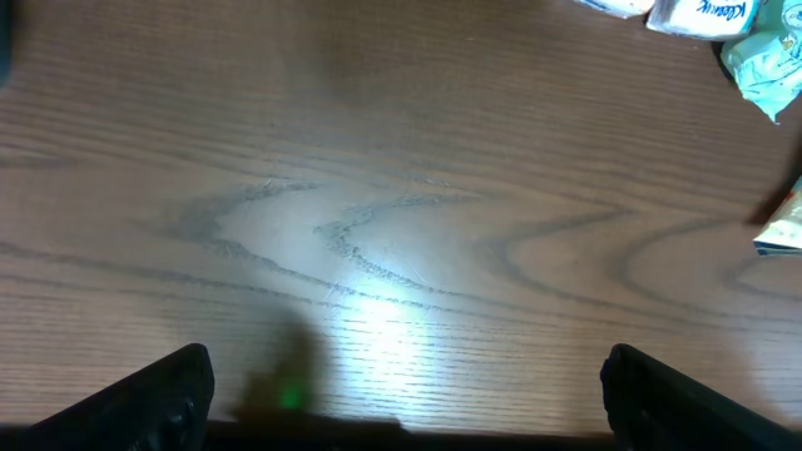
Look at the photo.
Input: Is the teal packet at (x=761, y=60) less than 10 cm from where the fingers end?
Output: nope
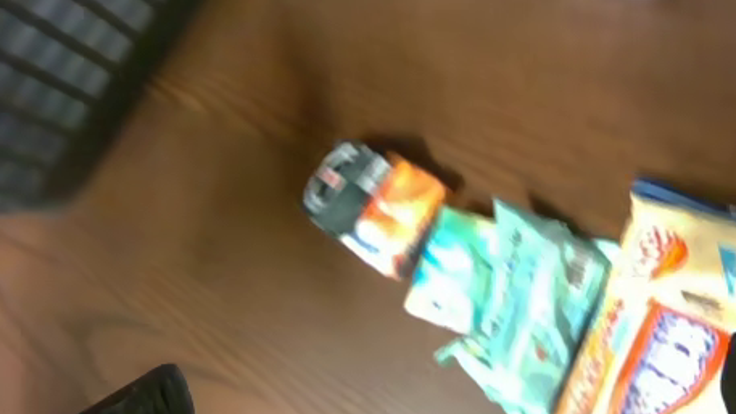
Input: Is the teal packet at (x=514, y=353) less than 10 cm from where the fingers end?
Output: nope
